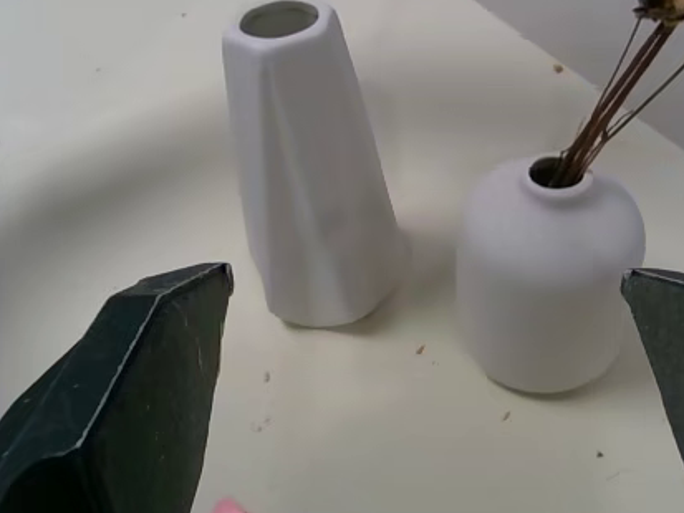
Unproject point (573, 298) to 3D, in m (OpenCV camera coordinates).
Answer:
(0.085, 0.015, 0.238)

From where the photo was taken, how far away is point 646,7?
0.182 metres

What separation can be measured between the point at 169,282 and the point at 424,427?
0.218 meters

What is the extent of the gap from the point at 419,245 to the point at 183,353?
27.8 cm

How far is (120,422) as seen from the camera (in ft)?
0.213

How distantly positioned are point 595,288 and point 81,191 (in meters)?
0.321

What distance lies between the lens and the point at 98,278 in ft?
1.197

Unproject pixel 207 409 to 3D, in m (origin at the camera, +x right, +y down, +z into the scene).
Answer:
(-0.019, 0.021, 0.094)

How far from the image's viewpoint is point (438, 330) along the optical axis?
1.043ft

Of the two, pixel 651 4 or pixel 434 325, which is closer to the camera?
pixel 651 4

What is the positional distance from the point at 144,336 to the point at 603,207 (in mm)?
201

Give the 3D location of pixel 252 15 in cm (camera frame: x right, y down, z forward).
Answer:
(-3.4, -9.3, 24.9)

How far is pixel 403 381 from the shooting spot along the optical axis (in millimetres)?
302

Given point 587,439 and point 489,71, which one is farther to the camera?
point 489,71

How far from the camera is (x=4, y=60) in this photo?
55.3cm

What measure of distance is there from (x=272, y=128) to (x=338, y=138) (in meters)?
0.026

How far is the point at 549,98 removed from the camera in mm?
429

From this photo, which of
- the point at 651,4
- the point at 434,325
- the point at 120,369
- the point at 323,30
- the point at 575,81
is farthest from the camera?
the point at 575,81

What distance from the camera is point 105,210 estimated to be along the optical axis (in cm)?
40.3

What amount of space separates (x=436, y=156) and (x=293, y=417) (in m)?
0.187

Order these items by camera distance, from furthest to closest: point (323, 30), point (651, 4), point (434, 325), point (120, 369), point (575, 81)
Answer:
point (575, 81) → point (434, 325) → point (323, 30) → point (651, 4) → point (120, 369)

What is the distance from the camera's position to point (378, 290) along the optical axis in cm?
31.2

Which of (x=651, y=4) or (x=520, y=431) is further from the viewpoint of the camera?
(x=520, y=431)
